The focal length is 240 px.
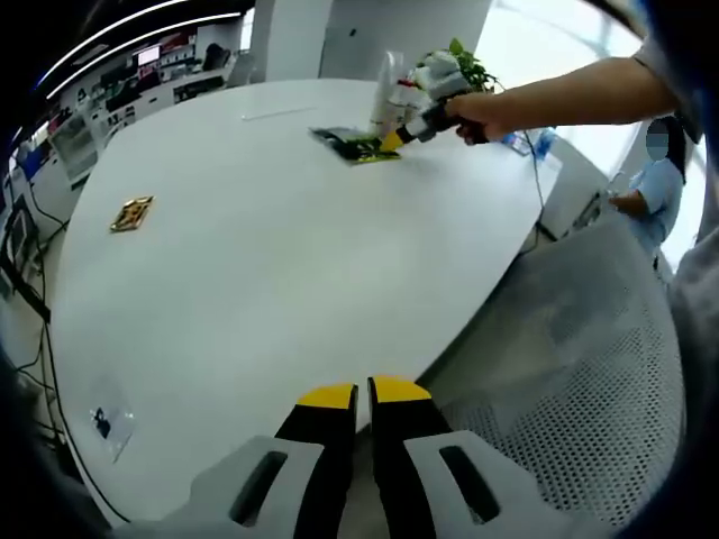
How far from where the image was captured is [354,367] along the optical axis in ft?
0.519

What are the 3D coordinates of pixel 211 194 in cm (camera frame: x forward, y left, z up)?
(24.0, 18.7, 9.2)

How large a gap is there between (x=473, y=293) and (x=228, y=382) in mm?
228

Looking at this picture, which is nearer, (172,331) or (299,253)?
(172,331)

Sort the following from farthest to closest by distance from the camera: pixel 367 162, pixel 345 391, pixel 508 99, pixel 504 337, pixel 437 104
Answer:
pixel 367 162 → pixel 437 104 → pixel 508 99 → pixel 504 337 → pixel 345 391

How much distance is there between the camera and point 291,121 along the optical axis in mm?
420

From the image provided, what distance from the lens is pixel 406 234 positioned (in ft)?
0.832

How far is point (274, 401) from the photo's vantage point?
0.132 m

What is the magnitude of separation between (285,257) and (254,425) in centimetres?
14.1

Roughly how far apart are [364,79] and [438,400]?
3.351 meters

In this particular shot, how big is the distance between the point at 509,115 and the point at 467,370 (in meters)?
0.314

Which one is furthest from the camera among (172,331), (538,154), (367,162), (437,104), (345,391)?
(538,154)

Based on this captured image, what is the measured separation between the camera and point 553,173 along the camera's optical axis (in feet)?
2.385

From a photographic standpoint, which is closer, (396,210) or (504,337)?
(504,337)

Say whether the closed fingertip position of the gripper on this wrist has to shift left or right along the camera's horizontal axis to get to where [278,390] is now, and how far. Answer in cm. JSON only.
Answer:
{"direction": "left", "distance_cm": 5.5}

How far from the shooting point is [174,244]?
187mm

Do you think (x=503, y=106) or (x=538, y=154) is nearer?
(x=503, y=106)

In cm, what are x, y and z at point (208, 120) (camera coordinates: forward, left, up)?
(40.7, 38.2, 36.6)

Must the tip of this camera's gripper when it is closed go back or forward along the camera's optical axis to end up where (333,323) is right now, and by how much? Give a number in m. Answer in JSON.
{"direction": "forward", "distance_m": 0.052}

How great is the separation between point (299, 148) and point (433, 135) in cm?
21.2

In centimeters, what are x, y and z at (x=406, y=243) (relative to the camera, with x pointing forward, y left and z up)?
(24.5, -4.4, 2.8)

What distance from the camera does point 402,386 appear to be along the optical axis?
9.5 cm

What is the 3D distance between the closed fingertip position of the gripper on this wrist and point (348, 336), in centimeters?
4.9

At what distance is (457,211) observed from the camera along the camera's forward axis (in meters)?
0.306

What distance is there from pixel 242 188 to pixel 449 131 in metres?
0.611

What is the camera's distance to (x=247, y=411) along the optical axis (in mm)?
123

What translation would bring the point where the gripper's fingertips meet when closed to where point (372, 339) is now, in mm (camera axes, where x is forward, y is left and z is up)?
(49, -9, -2)
